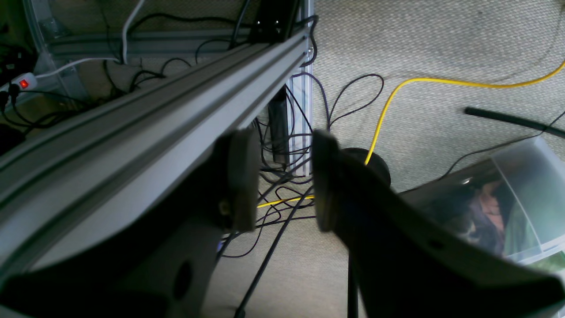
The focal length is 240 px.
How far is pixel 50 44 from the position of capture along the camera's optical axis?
2.423 feet

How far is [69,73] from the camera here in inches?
30.72

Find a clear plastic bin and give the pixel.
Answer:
[507,198]

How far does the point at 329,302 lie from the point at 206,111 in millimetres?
1345

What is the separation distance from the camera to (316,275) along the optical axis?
112.6 centimetres

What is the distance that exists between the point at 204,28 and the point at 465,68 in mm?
617

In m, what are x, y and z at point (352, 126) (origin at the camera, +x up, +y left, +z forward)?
(0.089, -0.187, 0.660)

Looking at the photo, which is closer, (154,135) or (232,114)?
(154,135)

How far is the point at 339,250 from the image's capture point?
3.243ft

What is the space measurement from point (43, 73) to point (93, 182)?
1.01 meters

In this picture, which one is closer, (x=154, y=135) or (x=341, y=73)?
(x=154, y=135)

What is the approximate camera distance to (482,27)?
0.48m

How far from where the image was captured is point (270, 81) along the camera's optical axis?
310 mm

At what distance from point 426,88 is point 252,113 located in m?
0.49

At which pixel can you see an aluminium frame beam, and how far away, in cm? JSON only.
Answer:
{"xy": [145, 119], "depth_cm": 14.1}

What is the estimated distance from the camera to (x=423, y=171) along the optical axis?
68.5cm

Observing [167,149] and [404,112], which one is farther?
[404,112]

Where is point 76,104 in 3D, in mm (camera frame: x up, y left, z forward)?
(191, 713, 827)

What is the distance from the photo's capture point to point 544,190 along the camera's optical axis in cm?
48.0

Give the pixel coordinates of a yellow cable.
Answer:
(442, 81)
